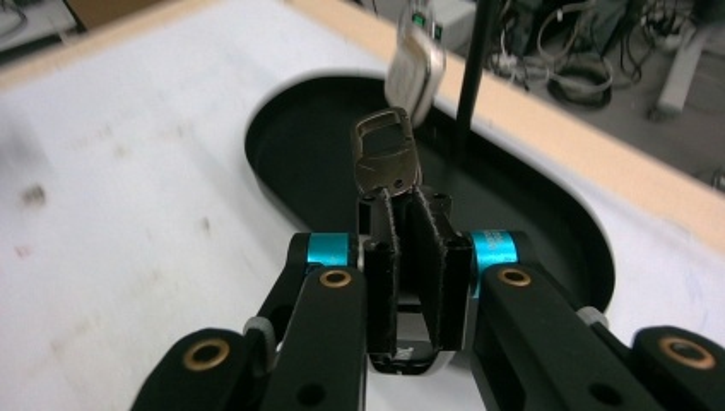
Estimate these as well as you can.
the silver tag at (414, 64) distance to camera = 8.9 inches
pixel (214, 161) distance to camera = 12.8 inches
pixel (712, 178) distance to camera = 41.4 inches
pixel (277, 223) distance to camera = 11.2 inches
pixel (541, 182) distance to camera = 10.8 inches
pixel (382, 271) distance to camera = 3.3 inches
